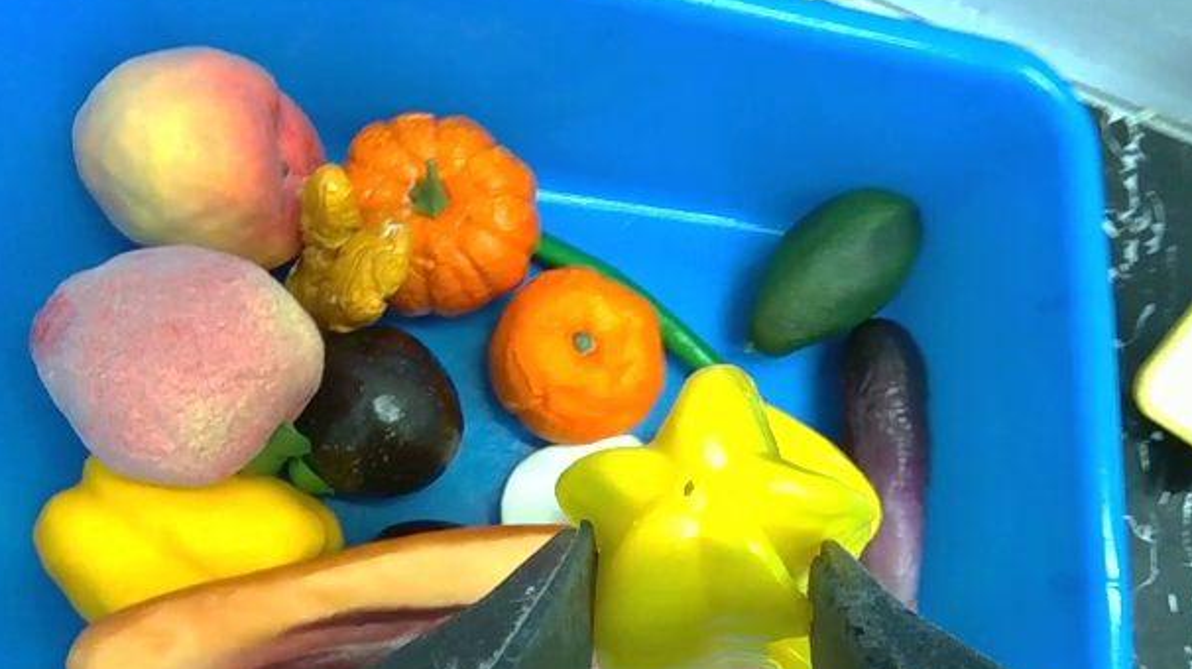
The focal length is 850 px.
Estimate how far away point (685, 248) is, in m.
0.404
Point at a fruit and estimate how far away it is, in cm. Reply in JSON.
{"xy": [174, 343], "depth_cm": 23.7}
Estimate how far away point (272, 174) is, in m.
0.289
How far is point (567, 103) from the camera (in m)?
0.334
